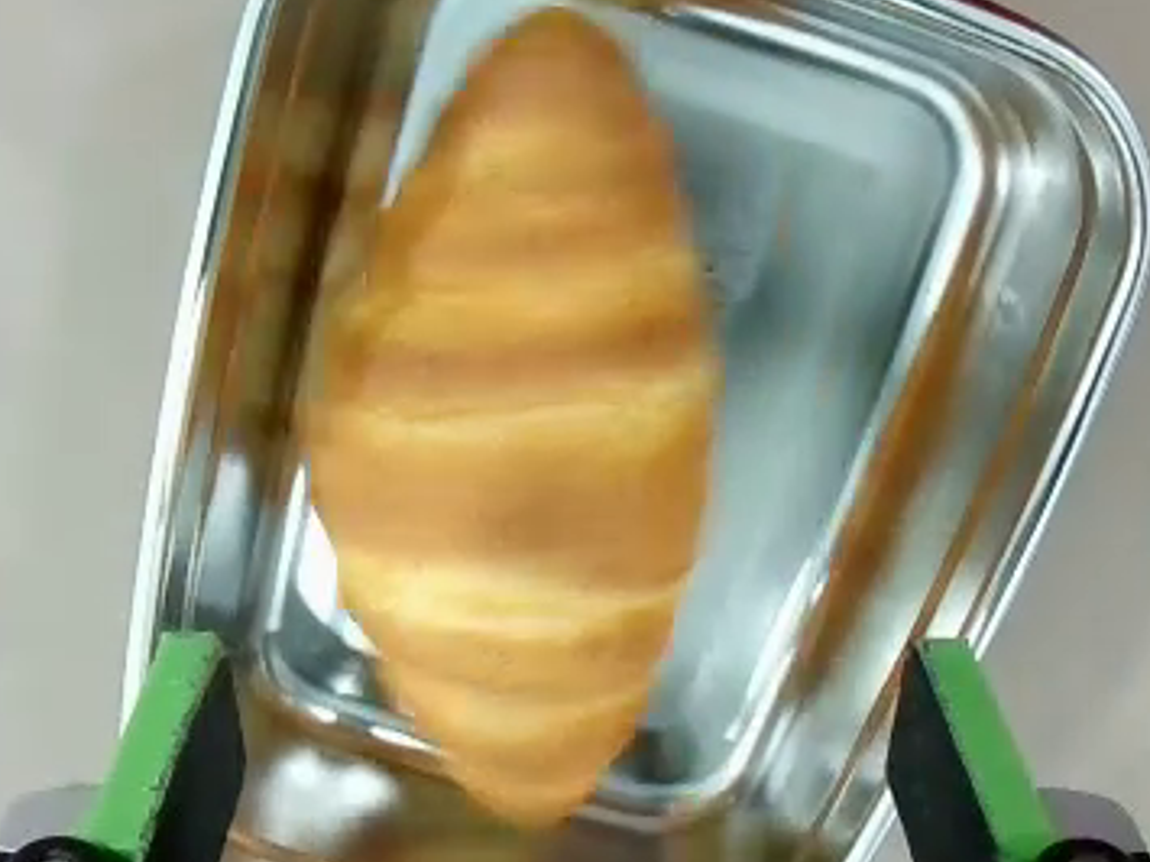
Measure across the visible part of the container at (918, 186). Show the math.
Real size ≈ 12.7 cm
Edge pixels: (176, 336), (1025, 560)
Size in pixels = sqrt((1025 - 176)^2 + (560 - 336)^2) = 878 px
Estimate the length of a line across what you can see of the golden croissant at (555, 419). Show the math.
Real size ≈ 6.1 cm
Edge pixels: (323, 368), (709, 453)
Size in pixels = sqrt((709 - 323)^2 + (453 - 368)^2) = 395 px
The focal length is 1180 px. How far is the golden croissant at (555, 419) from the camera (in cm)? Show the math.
Depth = focal length * real size / size in pixels = 1180 * 6.1 / 395 = 18.2 cm
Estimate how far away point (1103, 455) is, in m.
0.215
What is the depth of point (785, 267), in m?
0.205
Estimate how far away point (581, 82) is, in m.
0.171
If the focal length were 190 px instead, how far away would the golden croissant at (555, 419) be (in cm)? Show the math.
Depth = focal length * real size / size in pixels = 190 * 6.1 / 395 = 2.9 cm
